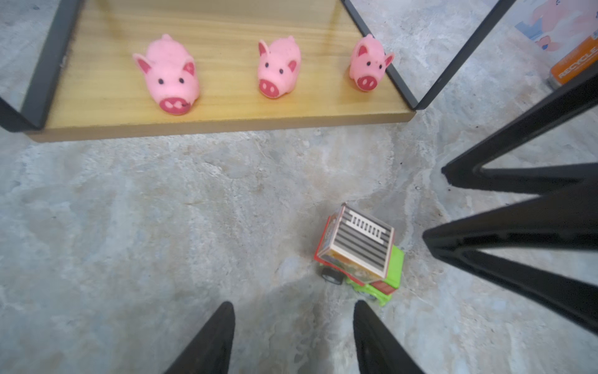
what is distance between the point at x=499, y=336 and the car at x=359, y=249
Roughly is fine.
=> 118 mm.
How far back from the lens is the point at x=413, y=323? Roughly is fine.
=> 125 mm.
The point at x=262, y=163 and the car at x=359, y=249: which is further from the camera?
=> The point at x=262, y=163.
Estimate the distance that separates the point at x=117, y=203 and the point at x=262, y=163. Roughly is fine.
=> 90 mm.
